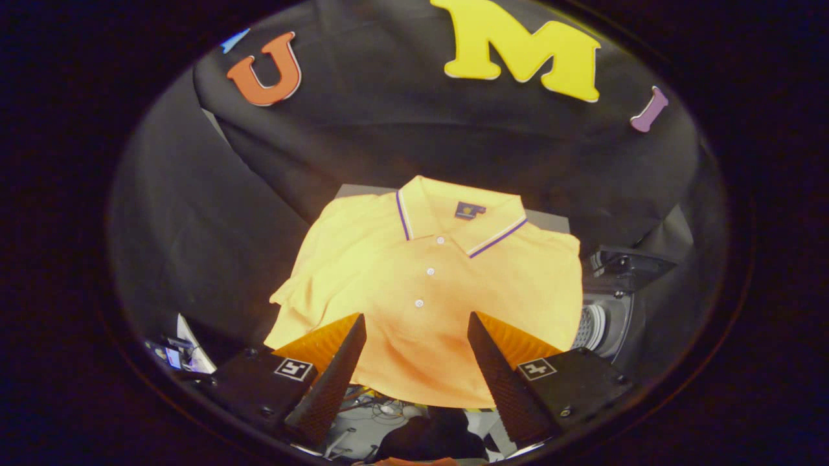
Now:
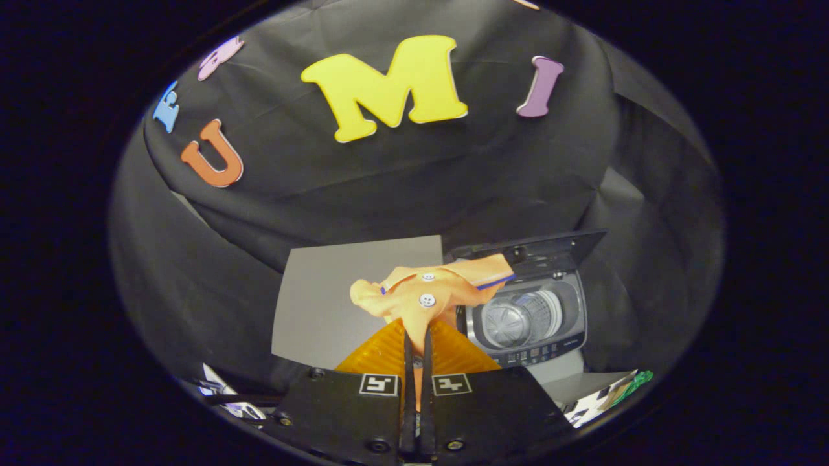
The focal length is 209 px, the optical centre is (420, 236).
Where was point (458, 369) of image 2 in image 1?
on the gripper
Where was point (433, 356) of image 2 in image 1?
on the gripper
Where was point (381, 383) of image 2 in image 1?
on the gripper
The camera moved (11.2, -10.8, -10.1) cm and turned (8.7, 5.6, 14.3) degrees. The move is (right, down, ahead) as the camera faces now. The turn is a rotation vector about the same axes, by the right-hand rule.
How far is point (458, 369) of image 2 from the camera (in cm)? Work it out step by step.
In image 1: it moves with the camera, so can't triangulate
Estimated depth ≈ 7.8 cm
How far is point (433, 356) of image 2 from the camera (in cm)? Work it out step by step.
In image 1: it moves with the camera, so can't triangulate
Estimated depth ≈ 9.2 cm
